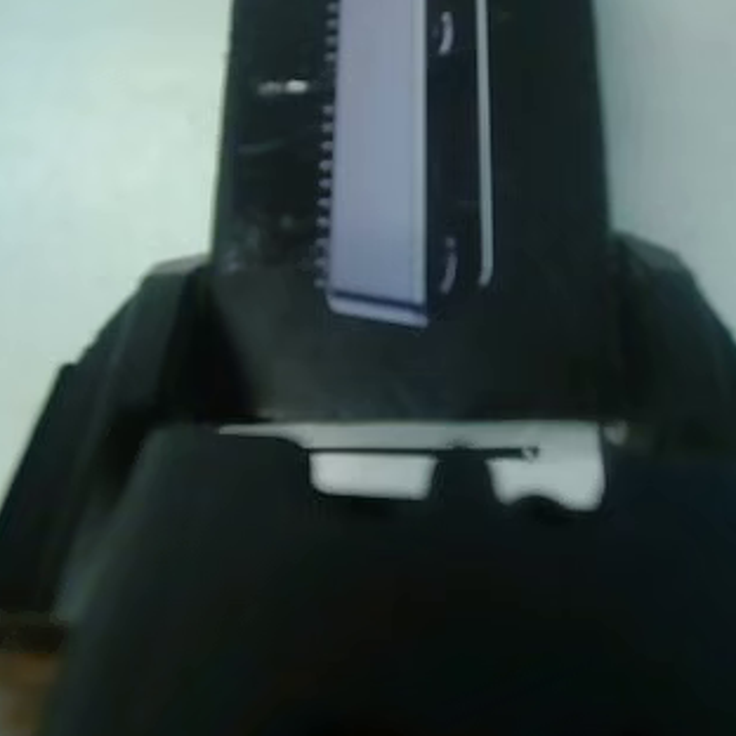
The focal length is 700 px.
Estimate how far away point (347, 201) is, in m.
0.101
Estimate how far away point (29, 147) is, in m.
0.160
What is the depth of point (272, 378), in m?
0.097
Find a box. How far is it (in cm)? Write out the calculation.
Pixel: (411, 253)
Edge pixels: (227, 89), (598, 89)
Span in pixels = 598 - 227 = 371 px
Physical span ≈ 5.6 cm
Depth = focal length × physical span / span in pixels = 700 × 5.6 / 371 = 10.6 cm
